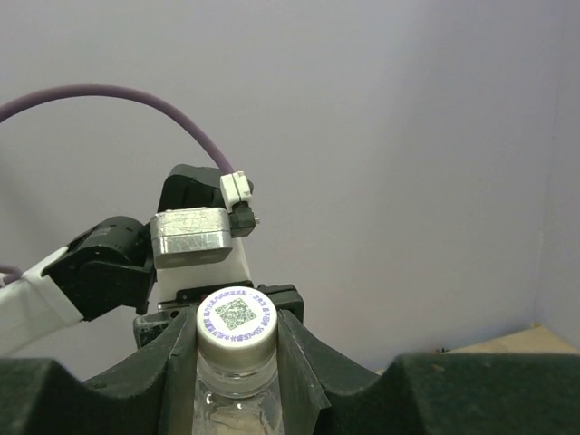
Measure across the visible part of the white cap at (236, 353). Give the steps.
True span ~ 3.3 cm
Endpoints: (236, 286), (236, 392)
Span in pixels = 392 - 286 = 106 px
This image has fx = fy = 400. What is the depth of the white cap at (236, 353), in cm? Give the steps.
Depth = focal length * true span / span in pixels = 400 * 3.3 / 106 = 12.5 cm
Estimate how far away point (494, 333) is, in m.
0.817
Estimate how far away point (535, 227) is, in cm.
74.4
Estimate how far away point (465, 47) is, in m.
0.616
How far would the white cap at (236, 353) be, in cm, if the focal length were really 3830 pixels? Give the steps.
Depth = focal length * true span / span in pixels = 3830 * 3.3 / 106 = 119.2 cm
